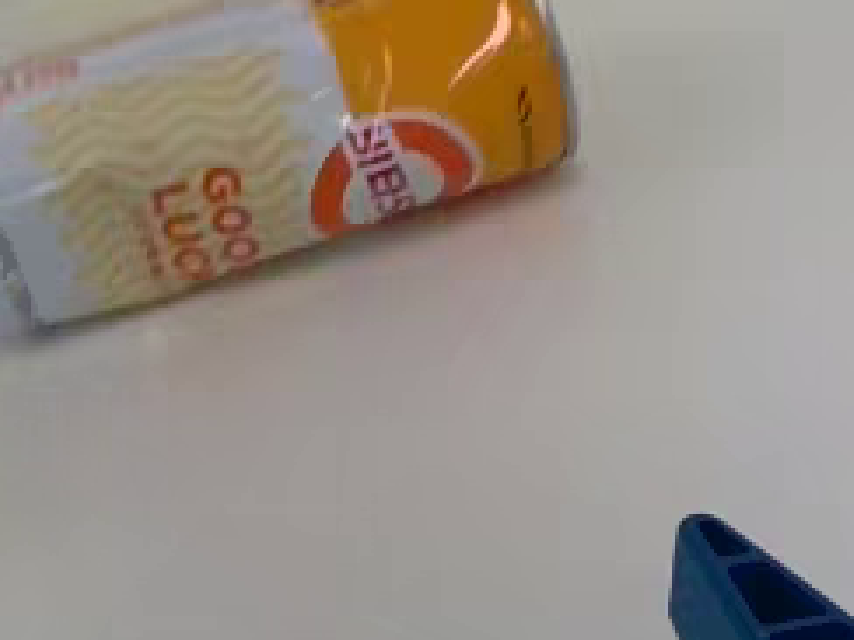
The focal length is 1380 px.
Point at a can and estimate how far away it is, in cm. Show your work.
Pixel: (365, 92)
Edge pixels: (205, 7), (282, 254)
Size in pixels = √((282 − 205)² + (254 − 7)²) = 259 px
True size ≈ 5.5 cm
Distance from the camera = focal length × true size / size in pixels = 1380 × 5.5 / 259 = 29.3 cm
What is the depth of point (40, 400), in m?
0.284
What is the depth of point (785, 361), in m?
0.245
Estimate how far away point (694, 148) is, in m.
0.304
